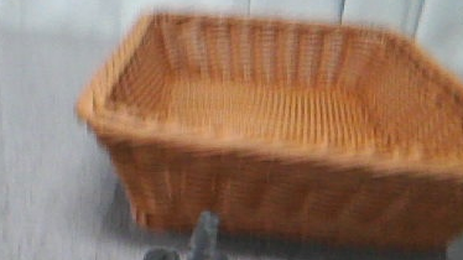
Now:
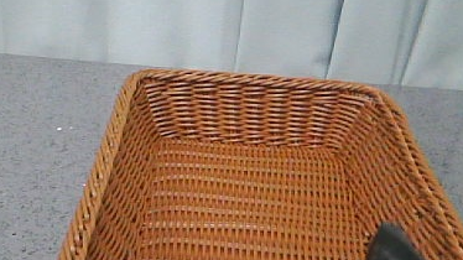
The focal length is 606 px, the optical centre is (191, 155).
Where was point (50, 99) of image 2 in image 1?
[65, 59]
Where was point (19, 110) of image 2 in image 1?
[35, 64]
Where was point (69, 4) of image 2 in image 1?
out of view
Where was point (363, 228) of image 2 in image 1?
[381, 136]
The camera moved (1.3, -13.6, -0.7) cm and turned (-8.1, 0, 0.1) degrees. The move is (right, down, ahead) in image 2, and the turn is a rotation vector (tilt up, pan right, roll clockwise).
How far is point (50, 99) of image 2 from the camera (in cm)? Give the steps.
In image 1: (65, 59)
Lens distortion: small
With the camera's turn undone = (65, 59) rotated by (8.1, 0, -0.1) degrees = (61, -31)
Parallax in y = -31 − 99 = -130 px
Pixels from centre = -31 − 155 = -186 px
Depth = (focal length × move down − pixels from centre × move ahead) ÷ parallax = (606 × (-13.6) − (-186) × (-0.7)) ÷ (-130) = (-8241.6 − 130.2) ÷ (-130) = -8371.8 ÷ (-130) = 64.4 cm
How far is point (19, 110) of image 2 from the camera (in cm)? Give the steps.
In image 1: (35, 64)
Lens distortion: small
With the camera's turn undone = (35, 64) rotated by (8.1, 0, -0.1) degrees = (30, -26)
Parallax in y = -26 − 110 = -136 px
Pixels from centre = -26 − 155 = -181 px
Depth = (focal length × move down − pixels from centre × move ahead) ÷ parallax = (606 × (-13.6) − (-181) × (-0.7)) ÷ (-136) = (-8241.6 − 126.7) ÷ (-136) = -8368.3 ÷ (-136) = 61.5 cm
